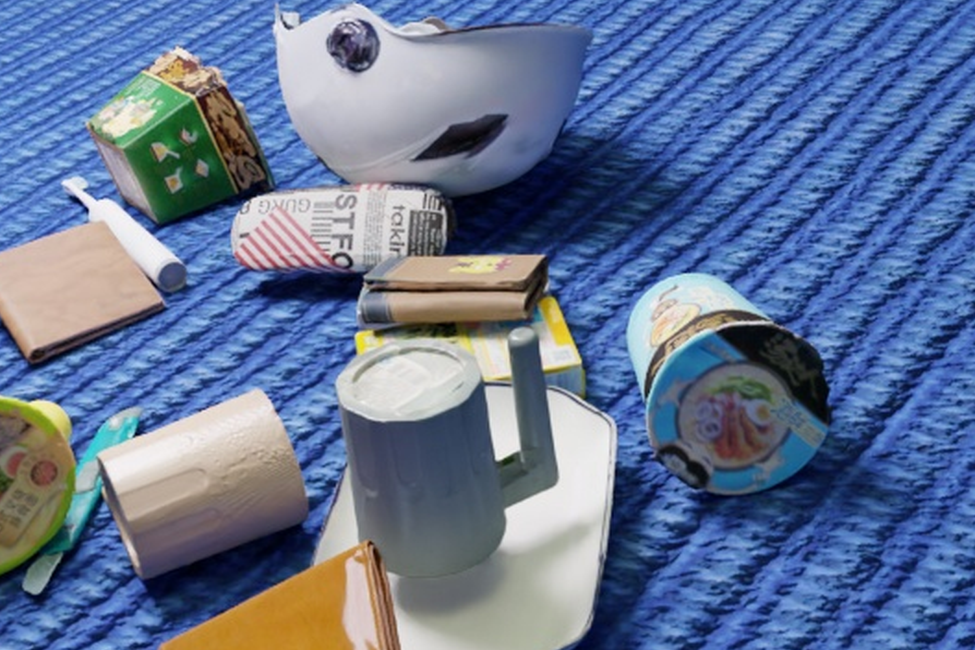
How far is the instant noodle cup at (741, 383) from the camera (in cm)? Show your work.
Edge pixels: (716, 277), (716, 494)
Actual size across the line of sight ≈ 13.1 cm
Size in pixels = 494 − 277 = 217 px
Focal length ≈ 1690 px
Depth = focal length × actual size ÷ size in pixels = 1690 × 13.1 ÷ 217 = 102.0 cm
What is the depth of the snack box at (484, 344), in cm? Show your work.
Edge pixels: (354, 334), (583, 366)
Actual size across the line of sight ≈ 15.2 cm
Size in pixels = √((583 − 354)² + (366 − 334)²) = 231 px
Depth = focal length × actual size ÷ size in pixels = 1690 × 15.2 ÷ 231 = 111.2 cm
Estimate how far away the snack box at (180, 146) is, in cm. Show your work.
Edge pixels: (167, 50), (238, 195)
Actual size across the line of sight ≈ 13.4 cm
Size in pixels = √((238 − 167)² + (195 − 50)²) = 161 px
Depth = focal length × actual size ÷ size in pixels = 1690 × 13.4 ÷ 161 = 140.7 cm
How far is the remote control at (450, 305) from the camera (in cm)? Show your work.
Edge pixels: (357, 310), (533, 307)
Actual size across the line of sight ≈ 12.5 cm
Size in pixels = √((533 − 357)² + (310 − 307)²) = 176 px
Depth = focal length × actual size ÷ size in pixels = 1690 × 12.5 ÷ 176 = 120.0 cm
